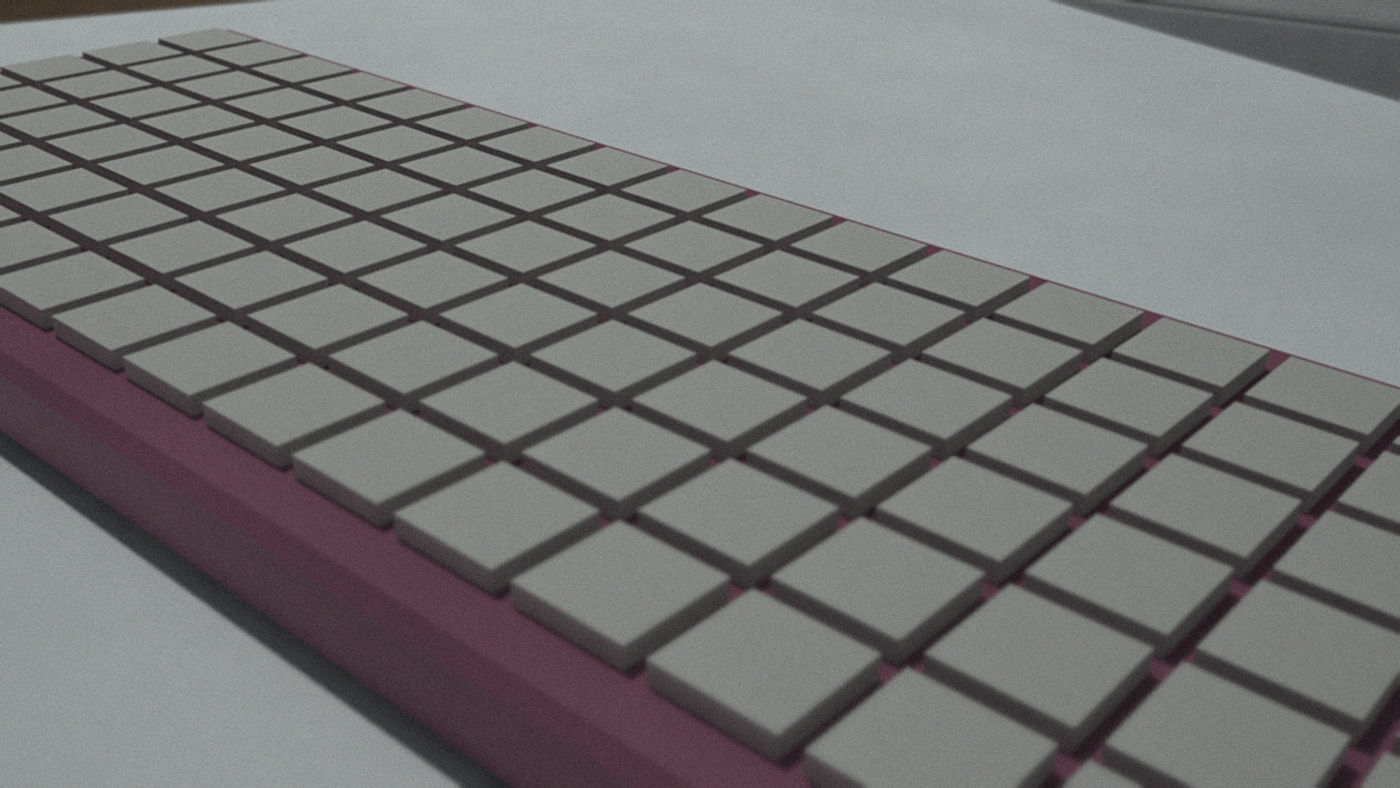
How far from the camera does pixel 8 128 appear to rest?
283 mm

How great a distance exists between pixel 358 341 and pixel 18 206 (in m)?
0.084

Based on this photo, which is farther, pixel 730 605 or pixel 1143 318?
pixel 1143 318

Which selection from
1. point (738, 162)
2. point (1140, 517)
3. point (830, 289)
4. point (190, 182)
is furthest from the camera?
point (738, 162)

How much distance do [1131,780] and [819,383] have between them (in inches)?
2.97

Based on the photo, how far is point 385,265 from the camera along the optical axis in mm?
227

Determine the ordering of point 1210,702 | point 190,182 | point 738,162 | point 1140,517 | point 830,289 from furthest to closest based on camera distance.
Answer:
point 738,162
point 190,182
point 830,289
point 1140,517
point 1210,702

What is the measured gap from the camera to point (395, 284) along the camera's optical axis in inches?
8.56

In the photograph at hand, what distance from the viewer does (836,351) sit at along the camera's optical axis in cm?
20.1

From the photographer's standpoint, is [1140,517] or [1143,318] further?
[1143,318]

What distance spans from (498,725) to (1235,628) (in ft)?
0.242

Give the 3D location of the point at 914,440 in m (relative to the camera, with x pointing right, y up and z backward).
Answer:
(0.027, -0.006, -0.182)

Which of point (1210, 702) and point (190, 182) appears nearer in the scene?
point (1210, 702)

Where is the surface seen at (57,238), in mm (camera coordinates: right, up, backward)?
(-102, 25, -231)

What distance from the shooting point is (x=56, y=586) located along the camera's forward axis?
0.176 meters

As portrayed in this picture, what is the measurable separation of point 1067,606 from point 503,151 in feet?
0.526

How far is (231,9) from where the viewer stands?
0.448 m

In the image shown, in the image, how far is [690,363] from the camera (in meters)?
0.199

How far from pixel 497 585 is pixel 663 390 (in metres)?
0.044

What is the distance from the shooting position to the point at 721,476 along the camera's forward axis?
6.67 inches

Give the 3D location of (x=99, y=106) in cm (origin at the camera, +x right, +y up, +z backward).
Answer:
(-12.2, 5.8, -29.6)

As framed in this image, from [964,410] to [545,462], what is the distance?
5.4cm

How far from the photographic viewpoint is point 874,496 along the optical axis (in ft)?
0.557
